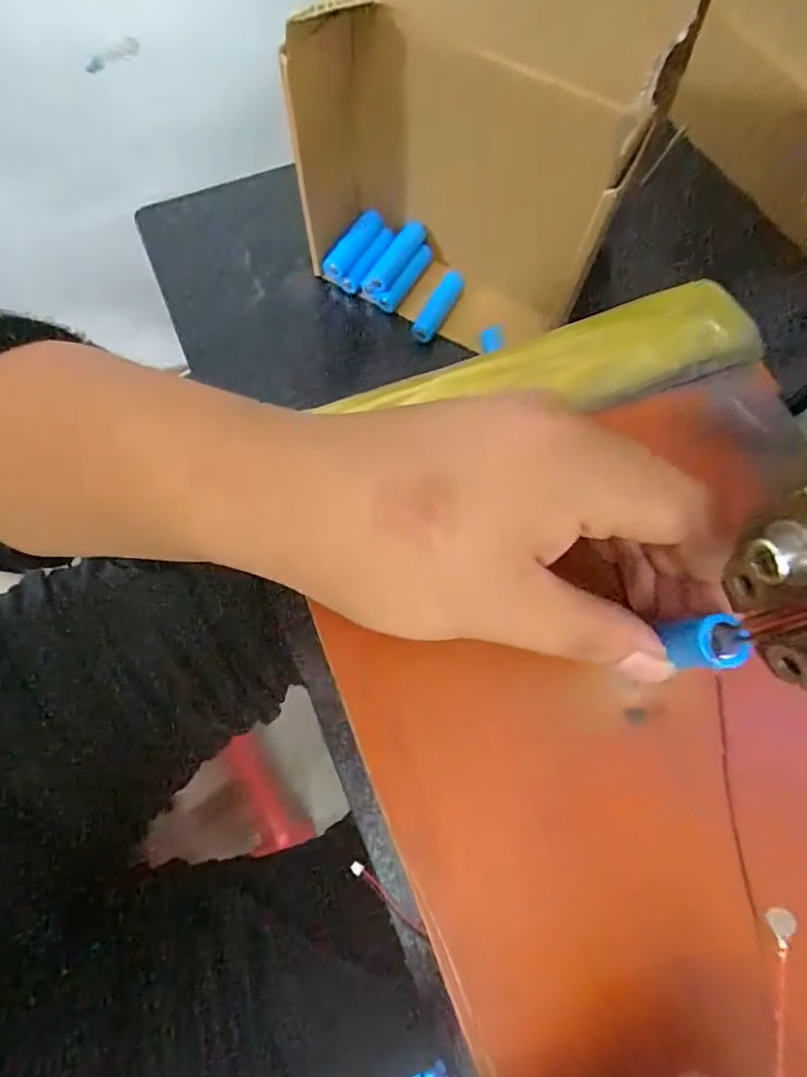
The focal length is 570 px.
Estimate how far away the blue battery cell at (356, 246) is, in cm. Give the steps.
Opposite edges: (378, 213), (324, 278)
Physical span ≈ 5.4 cm
Apparent span = √((378 - 324)² + (278 - 213)²) = 85 px
Depth = focal length × physical span / apparent span = 570 × 5.4 / 85 = 36.2 cm
